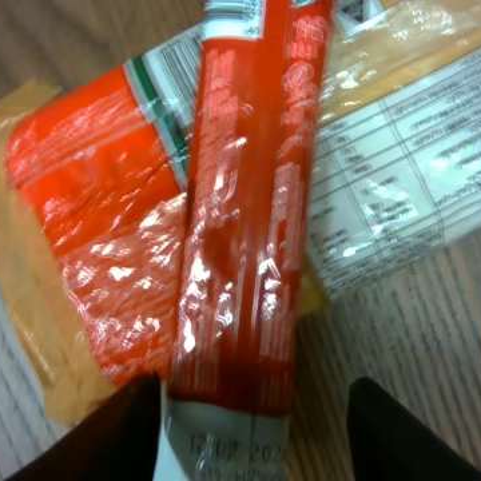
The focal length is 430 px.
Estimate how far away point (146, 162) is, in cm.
10.7
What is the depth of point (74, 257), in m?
0.107
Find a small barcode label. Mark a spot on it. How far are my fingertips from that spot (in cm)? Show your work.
Where the fingertips would meet: pixel (254, 397), depth: about 9.5 cm
Small barcode label: pixel (242, 27), depth: about 9.5 cm
Forward = object depth - fingertip depth = 9.5 - 9.5 = 0.0 cm
Right of the fingertips: about -0.3 cm
Down from the fingertips: about -8.1 cm
Distance = sqrt(forward^2 + right^2 + down^2) = sqrt(0.0^2 + (-0.3)^2 + (-8.1)^2) = 8.1 cm
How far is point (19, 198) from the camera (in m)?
0.112
